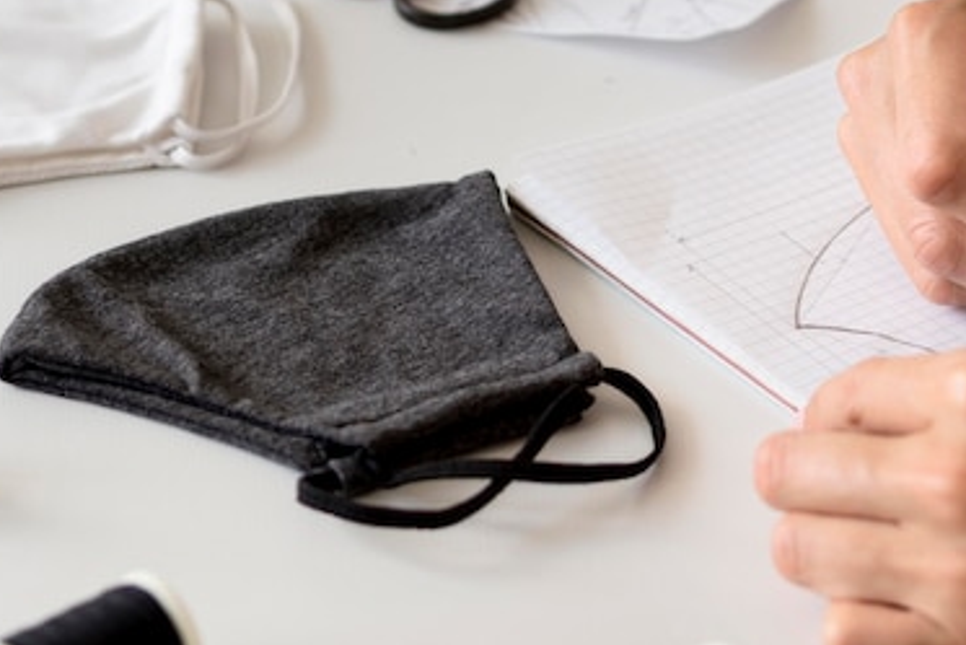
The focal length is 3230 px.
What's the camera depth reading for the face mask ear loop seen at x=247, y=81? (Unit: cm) Somewhere near 95.5 centimetres.
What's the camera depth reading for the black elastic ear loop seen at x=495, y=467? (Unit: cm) Somewhere near 79.0 centimetres.
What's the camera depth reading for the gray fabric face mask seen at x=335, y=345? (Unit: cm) Somewhere near 83.3 centimetres.
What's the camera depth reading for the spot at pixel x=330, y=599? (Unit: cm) Somewhere near 75.9 centimetres.
